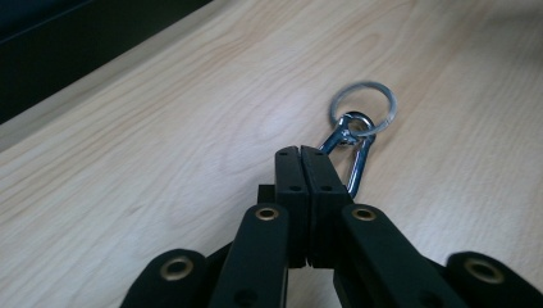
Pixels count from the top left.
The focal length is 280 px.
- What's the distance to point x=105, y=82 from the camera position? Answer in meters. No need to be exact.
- About 0.14 m.
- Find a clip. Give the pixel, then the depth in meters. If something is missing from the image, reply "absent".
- x=351, y=154, 0.13 m
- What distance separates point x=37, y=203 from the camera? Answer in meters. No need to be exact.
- About 0.11 m.
